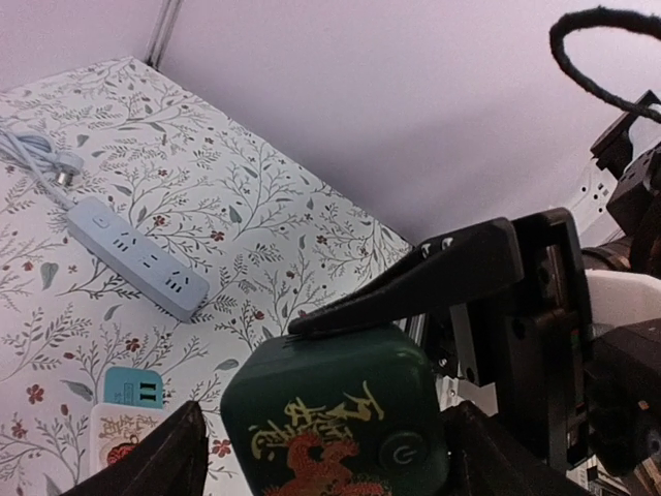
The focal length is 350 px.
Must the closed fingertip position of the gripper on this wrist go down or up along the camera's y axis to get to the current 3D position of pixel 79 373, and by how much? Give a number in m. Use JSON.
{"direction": "down", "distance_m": 0.060}

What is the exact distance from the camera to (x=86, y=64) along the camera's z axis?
1.653ft

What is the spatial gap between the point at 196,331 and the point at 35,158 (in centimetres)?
30.0

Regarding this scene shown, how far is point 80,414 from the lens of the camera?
0.215m

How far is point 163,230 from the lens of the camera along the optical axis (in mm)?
385

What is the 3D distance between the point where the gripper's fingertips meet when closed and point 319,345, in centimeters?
2.4

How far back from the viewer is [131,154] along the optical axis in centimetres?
43.3

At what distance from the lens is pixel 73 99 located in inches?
17.19

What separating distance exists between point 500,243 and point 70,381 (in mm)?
321

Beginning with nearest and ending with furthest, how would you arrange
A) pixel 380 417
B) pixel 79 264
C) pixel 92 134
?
pixel 380 417, pixel 79 264, pixel 92 134

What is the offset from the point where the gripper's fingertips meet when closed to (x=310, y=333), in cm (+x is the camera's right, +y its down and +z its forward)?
(-0.6, -2.3, 2.0)

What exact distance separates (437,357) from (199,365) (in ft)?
1.047

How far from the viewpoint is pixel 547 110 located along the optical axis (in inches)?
19.52

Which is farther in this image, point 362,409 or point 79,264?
point 79,264

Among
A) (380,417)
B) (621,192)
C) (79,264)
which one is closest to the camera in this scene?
(380,417)

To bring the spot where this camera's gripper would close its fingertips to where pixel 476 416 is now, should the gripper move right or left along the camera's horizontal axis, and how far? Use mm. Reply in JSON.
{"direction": "right", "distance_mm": 39}

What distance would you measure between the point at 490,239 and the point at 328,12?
0.592 meters

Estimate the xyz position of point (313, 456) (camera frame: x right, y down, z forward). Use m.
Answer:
(-0.004, 0.054, 0.078)

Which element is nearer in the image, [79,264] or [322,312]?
[322,312]

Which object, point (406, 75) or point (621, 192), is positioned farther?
point (406, 75)

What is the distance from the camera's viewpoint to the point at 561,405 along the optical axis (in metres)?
0.092

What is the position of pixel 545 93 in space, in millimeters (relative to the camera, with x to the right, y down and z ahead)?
(370, -253, 483)

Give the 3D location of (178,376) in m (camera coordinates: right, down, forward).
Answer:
(-0.137, 0.123, 0.287)

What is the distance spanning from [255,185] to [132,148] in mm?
196

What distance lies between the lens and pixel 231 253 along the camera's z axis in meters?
0.418

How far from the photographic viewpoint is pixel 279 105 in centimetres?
65.5

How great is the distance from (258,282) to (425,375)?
13.61 inches
